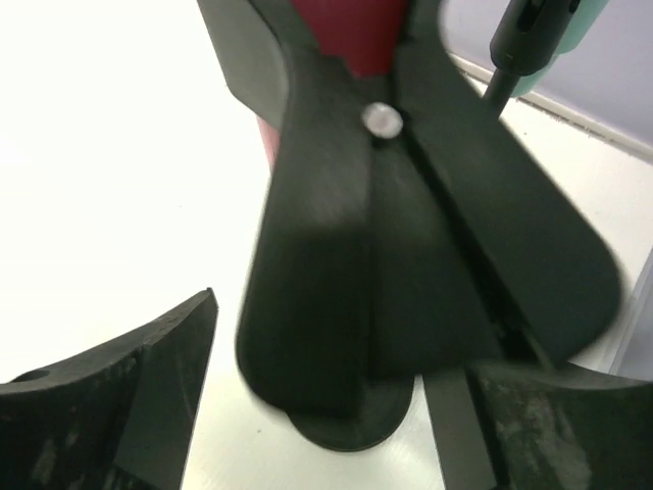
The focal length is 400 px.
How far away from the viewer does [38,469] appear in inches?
2.42

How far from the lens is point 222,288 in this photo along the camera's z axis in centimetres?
36.4

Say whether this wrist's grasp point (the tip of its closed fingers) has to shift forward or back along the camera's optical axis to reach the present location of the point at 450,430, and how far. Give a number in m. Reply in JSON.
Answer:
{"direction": "back", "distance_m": 0.045}

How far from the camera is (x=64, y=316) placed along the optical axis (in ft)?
1.168

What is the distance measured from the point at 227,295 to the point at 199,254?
50mm

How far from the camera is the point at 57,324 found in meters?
0.354

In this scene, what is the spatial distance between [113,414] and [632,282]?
42.4cm

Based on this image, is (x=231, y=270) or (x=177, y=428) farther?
(x=231, y=270)

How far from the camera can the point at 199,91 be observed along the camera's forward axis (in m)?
0.460

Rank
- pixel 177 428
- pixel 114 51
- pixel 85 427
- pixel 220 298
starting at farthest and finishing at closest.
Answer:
pixel 114 51 → pixel 220 298 → pixel 177 428 → pixel 85 427

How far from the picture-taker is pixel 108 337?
0.348m

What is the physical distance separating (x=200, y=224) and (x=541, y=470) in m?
0.368

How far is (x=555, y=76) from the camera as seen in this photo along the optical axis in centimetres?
42.8

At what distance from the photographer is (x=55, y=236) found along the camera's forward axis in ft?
1.276

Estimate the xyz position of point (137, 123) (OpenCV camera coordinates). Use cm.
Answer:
(-21.4, -13.9, 44.4)

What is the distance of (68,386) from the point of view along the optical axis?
6.7 centimetres

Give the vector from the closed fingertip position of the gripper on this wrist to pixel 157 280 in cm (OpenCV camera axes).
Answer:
(-15.2, 1.1, 21.9)

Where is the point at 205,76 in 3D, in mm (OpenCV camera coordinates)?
(-146, -202, 469)

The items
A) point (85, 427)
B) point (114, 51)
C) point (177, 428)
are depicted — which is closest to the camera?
point (85, 427)

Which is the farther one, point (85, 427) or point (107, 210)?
point (107, 210)

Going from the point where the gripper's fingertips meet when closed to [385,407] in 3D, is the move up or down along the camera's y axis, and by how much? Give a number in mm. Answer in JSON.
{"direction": "down", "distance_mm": 103}

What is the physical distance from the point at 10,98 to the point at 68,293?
0.272 metres

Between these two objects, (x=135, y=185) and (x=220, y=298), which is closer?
(x=220, y=298)

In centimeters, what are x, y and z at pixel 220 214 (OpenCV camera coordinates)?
(-10.7, -3.2, 39.4)

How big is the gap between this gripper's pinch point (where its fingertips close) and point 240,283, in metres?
0.229

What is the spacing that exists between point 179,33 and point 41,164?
230mm

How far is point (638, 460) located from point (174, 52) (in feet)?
1.839
